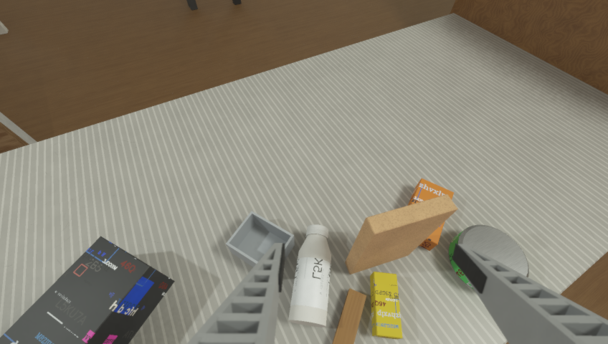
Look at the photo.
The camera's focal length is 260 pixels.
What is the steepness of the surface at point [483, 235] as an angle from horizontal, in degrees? 0 deg.
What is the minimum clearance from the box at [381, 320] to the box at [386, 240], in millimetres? 9 millimeters.
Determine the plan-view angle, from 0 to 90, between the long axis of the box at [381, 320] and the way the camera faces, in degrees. 5 deg.
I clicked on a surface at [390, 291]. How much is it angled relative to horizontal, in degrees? 0 deg.
